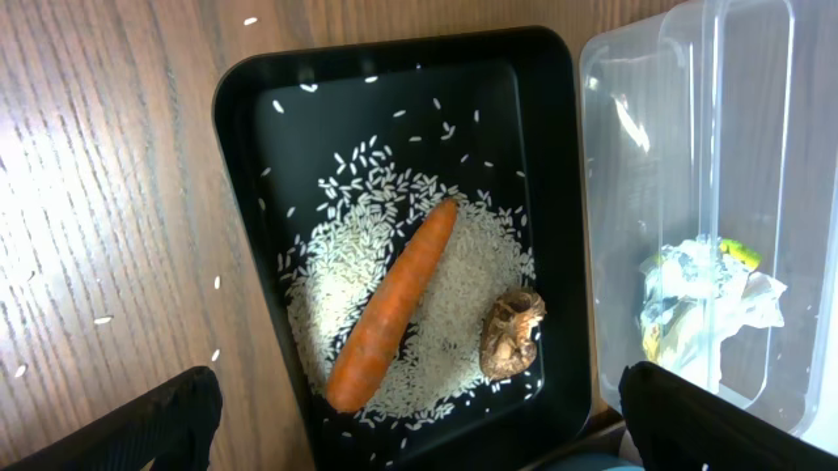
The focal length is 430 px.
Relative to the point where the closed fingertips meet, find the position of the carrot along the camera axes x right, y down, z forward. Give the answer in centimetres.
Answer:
(-2.7, 2.7, 13.9)
